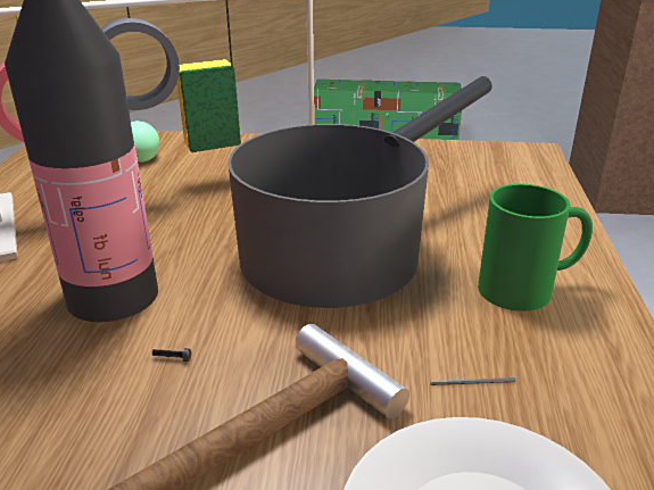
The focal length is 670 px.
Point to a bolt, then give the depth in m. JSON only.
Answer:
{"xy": [182, 355], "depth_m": 0.568}

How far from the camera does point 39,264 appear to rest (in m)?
0.716

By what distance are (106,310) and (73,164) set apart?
146mm

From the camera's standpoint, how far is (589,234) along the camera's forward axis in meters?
0.645

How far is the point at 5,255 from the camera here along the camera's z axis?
2.350 feet

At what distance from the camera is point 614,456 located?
0.478m

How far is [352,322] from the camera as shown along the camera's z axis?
622 millimetres

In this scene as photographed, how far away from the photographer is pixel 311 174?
779 millimetres

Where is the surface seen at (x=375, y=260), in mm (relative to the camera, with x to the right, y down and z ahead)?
(46, 15, 627)

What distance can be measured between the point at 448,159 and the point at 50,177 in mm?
576

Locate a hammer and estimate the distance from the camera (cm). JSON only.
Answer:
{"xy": [208, 453], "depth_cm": 45.6}

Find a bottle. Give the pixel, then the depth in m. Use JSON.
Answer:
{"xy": [80, 147], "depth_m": 0.542}

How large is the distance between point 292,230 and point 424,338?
0.155 m

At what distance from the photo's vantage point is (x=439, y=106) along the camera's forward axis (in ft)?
2.511

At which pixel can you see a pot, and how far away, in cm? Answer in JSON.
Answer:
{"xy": [338, 233], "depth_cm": 60.0}

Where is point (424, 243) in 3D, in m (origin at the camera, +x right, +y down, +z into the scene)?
(0.111, -0.001, 0.750)

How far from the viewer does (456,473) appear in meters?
0.461

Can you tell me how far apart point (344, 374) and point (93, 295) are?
0.813 ft
